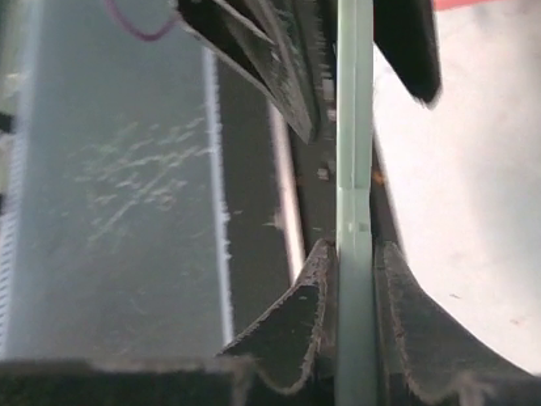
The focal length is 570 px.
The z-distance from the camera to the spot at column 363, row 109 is 0.149 m.
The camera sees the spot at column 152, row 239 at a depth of 0.524 m.
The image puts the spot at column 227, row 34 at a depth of 0.228 m.
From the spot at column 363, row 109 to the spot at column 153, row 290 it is 0.385 m.
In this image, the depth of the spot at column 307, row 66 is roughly 0.196 m.
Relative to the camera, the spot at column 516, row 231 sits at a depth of 0.295 m.
